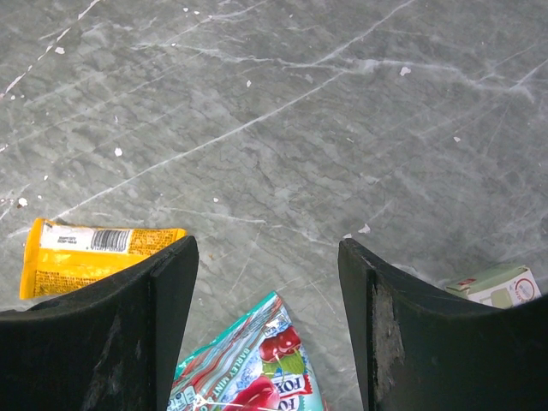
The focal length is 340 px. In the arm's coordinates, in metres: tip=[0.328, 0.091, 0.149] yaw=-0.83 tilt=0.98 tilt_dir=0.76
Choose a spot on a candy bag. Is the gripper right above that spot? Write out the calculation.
Candy bag: pixel (255, 367)
Going straight down, the gripper lands at: (280, 238)
Offset right in the picture ≈ -0.018 m
Offset up in the picture ≈ -0.096 m
Picture right, in the arm's axes = (cos(yaw), sin(yaw)) = (cos(-0.83), sin(-0.83)) = (0.675, -0.738)
Picture up, in the arm's axes = (-sin(yaw), cos(yaw)) = (0.738, 0.675)
Move = offset right × picture right + offset up × picture up = -0.018 × (0.675, -0.738) + (-0.096) × (0.738, 0.675) = (-0.083, -0.052) m
Target = tip + move = (0.328, 0.091) + (-0.083, -0.052) = (0.245, 0.039) m
Distance to move = √((-0.083)² + (-0.052)²) = 0.098 m
Lined up (within 0.02 m)? 0.098 ≥ 0.02, so no
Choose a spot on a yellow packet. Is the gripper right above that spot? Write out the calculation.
Yellow packet: pixel (67, 257)
Going straight down, the gripper lands at: (280, 238)
Offset right in the picture ≈ -0.172 m
Offset up in the picture ≈ -0.016 m
Picture right, in the arm's axes = (cos(yaw), sin(yaw)) = (cos(-0.83), sin(-0.83)) = (0.675, -0.738)
Picture up, in the arm's axes = (-sin(yaw), cos(yaw)) = (0.738, 0.675)
Move = offset right × picture right + offset up × picture up = -0.172 × (0.675, -0.738) + (-0.016) × (0.738, 0.675) = (-0.128, 0.116) m
Target = tip + move = (0.328, 0.091) + (-0.128, 0.116) = (0.200, 0.207) m
Distance to move = √((-0.128)² + 0.116²) = 0.173 m
Lined up (within 0.02 m)? 0.173 ≥ 0.02, so no
